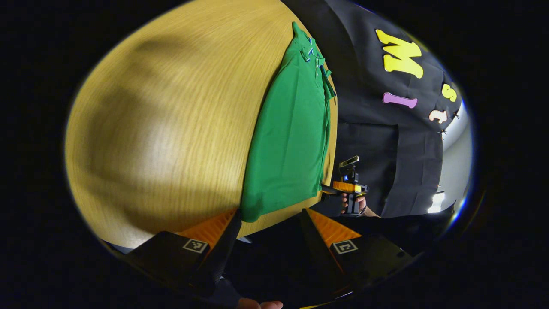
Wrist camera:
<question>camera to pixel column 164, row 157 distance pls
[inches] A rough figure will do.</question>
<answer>3</answer>
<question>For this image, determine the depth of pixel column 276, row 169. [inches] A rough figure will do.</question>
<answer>7</answer>
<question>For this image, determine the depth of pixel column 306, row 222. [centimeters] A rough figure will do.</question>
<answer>12</answer>
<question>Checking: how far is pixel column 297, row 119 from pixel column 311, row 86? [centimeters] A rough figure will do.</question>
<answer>13</answer>
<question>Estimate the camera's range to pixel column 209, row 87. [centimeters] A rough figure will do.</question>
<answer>9</answer>
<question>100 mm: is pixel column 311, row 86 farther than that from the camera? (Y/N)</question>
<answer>Y</answer>
